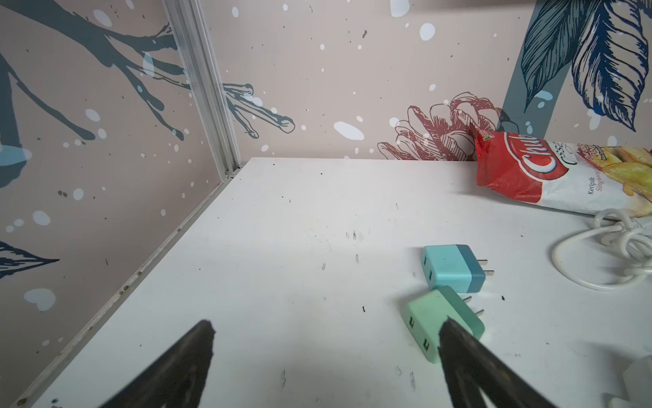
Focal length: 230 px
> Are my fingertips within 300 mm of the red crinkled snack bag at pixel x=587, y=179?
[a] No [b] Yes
[a] No
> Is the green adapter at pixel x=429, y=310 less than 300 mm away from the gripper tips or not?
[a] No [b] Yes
[b] Yes
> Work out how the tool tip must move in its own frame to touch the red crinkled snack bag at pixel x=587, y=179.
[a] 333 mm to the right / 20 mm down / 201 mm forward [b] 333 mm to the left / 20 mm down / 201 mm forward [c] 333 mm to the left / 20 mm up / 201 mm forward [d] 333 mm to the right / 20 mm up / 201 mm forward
[a] 333 mm to the right / 20 mm down / 201 mm forward
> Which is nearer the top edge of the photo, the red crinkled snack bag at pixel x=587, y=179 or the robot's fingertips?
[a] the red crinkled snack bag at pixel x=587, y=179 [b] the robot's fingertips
[a] the red crinkled snack bag at pixel x=587, y=179
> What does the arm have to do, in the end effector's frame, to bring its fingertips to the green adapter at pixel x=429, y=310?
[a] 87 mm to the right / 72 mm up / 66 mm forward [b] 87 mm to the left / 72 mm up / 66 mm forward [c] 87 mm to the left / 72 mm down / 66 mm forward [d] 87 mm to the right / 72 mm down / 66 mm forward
[d] 87 mm to the right / 72 mm down / 66 mm forward
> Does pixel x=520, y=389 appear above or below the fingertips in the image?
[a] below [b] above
[a] below
